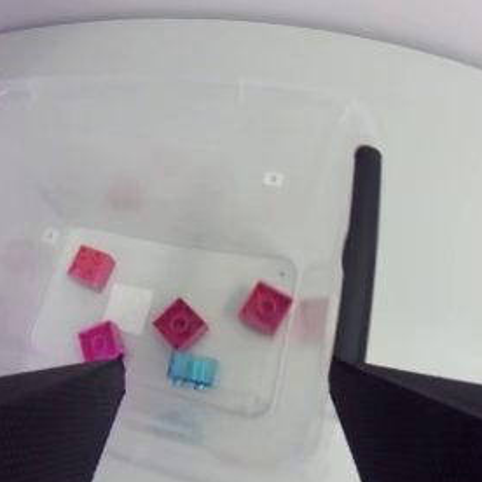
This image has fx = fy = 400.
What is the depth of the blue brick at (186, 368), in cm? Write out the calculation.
Physical size ≈ 3.5 cm
Edge pixels: (168, 364), (217, 377)
Size in the image = √((217 − 168)² + (377 − 364)²) = 51 px
Distance from the camera = focal length × physical size / size in the image = 400 × 3.5 / 51 = 27.5 cm
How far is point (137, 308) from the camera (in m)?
0.342
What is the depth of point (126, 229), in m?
0.358
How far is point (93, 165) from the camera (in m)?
0.281
